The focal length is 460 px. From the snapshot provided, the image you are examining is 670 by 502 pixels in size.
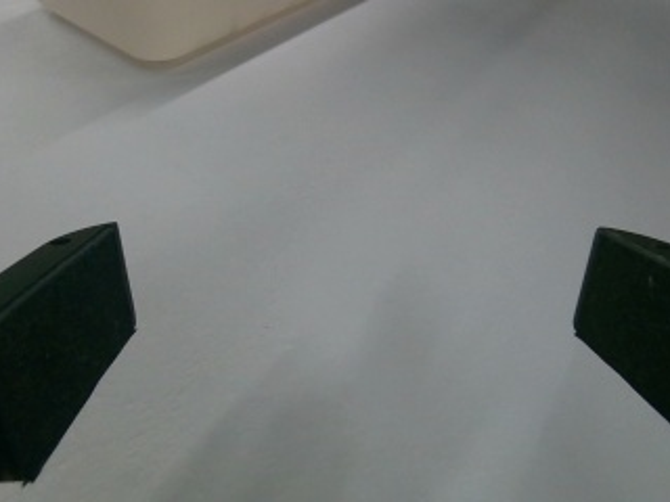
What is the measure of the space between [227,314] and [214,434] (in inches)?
1.60

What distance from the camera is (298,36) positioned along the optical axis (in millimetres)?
284

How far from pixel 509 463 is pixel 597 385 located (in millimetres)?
44

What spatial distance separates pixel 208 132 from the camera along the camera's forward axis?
0.219 m

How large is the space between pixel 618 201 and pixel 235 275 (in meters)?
0.176

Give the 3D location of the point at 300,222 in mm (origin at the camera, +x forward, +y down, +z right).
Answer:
(187, -12, -14)

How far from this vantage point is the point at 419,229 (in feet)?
0.625

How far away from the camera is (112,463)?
0.409ft

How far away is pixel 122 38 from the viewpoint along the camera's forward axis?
9.51 inches

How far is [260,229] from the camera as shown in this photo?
0.602 feet

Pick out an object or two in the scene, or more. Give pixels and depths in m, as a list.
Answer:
- bin (170,26): 0.229 m

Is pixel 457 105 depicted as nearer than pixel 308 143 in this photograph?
No

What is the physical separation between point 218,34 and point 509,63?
0.579 feet

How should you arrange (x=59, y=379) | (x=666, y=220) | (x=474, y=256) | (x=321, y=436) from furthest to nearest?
(x=666, y=220) > (x=474, y=256) > (x=321, y=436) > (x=59, y=379)

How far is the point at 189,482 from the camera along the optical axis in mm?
124

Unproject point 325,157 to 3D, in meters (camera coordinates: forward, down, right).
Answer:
(0.214, -0.044, -0.005)

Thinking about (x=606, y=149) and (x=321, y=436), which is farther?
(x=606, y=149)

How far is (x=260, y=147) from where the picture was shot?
0.706 ft
